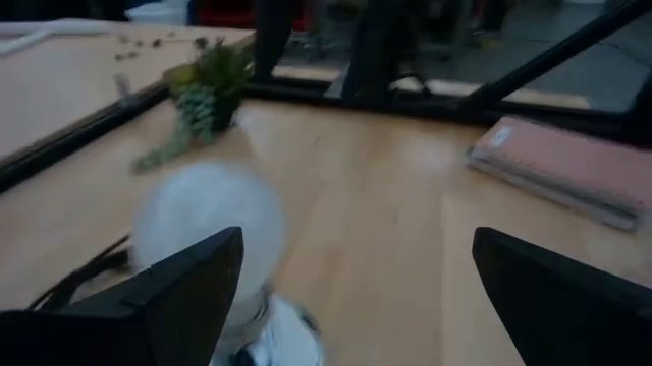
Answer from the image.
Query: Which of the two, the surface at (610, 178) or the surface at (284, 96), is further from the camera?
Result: the surface at (284, 96)
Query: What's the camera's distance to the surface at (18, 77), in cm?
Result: 62.2 cm
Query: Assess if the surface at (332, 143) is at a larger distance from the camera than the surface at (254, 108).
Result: no
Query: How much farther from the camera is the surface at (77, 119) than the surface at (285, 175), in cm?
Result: 9.6 cm
